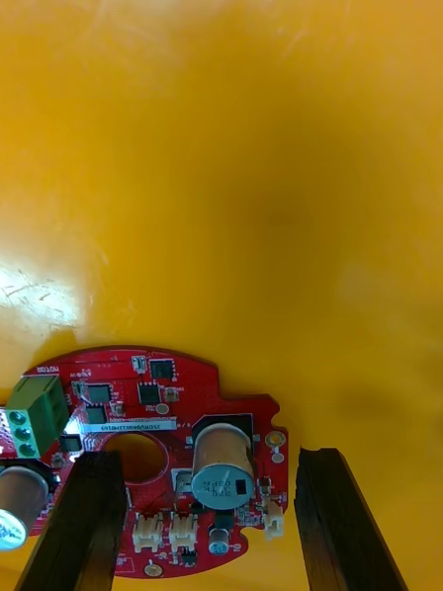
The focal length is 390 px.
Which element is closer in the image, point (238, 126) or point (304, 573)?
point (238, 126)

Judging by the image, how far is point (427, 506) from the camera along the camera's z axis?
141 millimetres

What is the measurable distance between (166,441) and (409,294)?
0.08 metres

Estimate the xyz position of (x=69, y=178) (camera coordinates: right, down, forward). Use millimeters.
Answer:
(-32, -25, 80)

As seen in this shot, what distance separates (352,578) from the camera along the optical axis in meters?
0.07

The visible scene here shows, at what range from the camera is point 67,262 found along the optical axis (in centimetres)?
9.0

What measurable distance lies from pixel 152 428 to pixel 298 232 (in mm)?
69

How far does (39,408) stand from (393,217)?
9.6 cm

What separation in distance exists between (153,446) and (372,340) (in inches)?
2.75

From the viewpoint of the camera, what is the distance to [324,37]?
67 mm

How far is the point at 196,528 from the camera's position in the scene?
123 millimetres

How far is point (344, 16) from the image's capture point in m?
0.07

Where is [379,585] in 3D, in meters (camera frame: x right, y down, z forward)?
(0.027, 0.050, 0.069)

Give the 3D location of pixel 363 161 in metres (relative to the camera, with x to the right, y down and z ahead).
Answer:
(0.029, -0.027, 0.079)

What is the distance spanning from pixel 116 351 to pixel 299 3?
0.282 feet

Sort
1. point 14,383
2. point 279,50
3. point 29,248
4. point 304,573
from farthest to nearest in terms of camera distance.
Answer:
point 304,573, point 14,383, point 29,248, point 279,50

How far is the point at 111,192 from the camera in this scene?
82 millimetres

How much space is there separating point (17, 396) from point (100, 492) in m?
0.03

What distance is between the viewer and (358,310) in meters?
0.10

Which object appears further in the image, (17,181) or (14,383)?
(14,383)

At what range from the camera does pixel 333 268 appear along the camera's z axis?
0.09m

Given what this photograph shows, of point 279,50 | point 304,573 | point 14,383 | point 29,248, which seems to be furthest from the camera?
point 304,573

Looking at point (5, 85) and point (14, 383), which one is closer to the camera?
point (5, 85)
